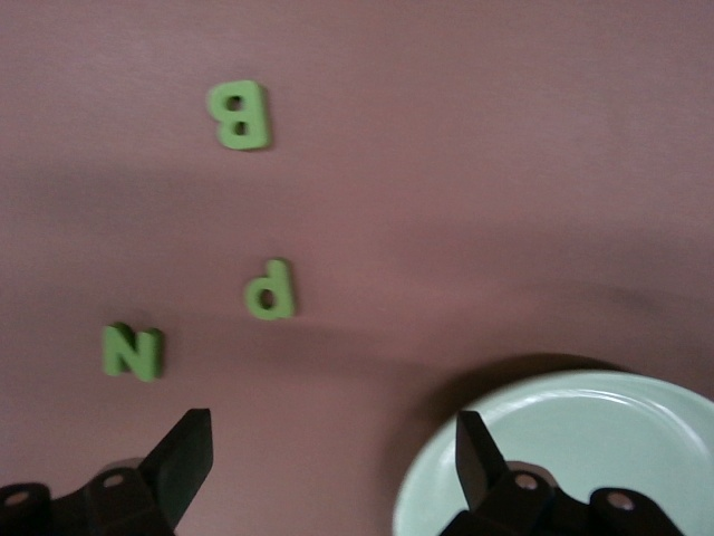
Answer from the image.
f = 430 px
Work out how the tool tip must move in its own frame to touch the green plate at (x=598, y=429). right by 14.3 cm / down by 3.1 cm / forward by 7.3 cm
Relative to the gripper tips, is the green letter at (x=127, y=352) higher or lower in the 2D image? higher
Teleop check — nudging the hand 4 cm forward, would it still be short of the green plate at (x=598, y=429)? yes
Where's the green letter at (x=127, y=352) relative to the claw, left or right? left
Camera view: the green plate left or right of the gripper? right
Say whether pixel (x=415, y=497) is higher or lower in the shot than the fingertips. lower
